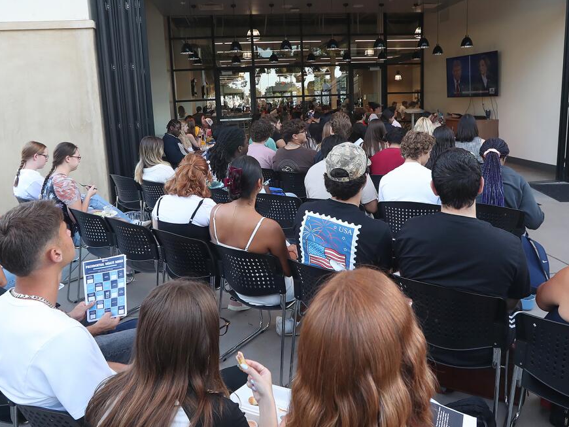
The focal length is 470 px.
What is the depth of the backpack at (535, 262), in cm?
266.2
